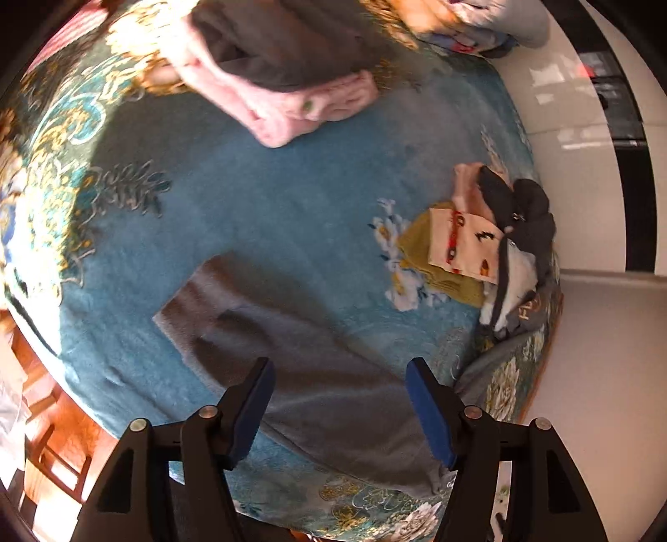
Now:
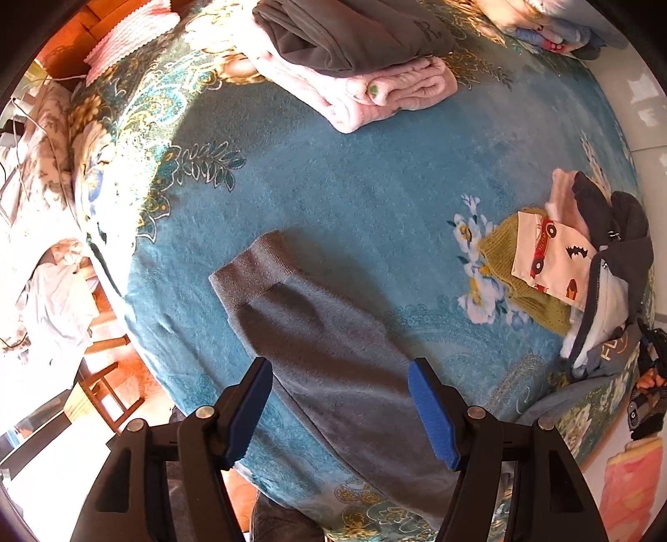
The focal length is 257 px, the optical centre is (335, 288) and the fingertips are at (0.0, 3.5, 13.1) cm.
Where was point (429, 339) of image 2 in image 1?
[366, 334]
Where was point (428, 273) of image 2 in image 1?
[357, 274]
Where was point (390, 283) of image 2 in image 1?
[325, 291]
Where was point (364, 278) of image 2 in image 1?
[302, 290]
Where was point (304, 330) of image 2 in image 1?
[258, 352]
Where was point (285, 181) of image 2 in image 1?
[216, 202]
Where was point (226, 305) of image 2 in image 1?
[179, 344]
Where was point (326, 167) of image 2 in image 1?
[255, 184]
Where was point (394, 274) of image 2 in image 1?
[328, 282]
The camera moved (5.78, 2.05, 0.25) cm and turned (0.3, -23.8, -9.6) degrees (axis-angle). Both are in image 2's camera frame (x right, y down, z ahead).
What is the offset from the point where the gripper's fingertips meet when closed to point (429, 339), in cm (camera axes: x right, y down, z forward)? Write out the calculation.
Match in image 1: (366, 334)
Lens distortion: too large to triangulate
Estimated depth: about 33.1 cm
Right of the camera: about 12.8 cm
Down from the camera: about 7.0 cm
From the fingertips = (right, down, depth) - fingertips = (12.8, 7.0, 33.1) - (0.0, 3.5, 13.1) = (12.8, 3.5, 20.0) cm
Between the fingers? no
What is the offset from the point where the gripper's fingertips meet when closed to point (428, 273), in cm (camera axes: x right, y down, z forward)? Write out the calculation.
Match in image 1: (357, 274)
Lens distortion: too large to triangulate
Estimated depth: about 32.2 cm
Right of the camera: about 12.2 cm
Down from the camera: about -2.0 cm
From the fingertips = (right, down, depth) - fingertips = (12.2, -2.0, 32.2) - (0.0, 3.5, 13.1) = (12.2, -5.5, 19.1) cm
Between the fingers? no
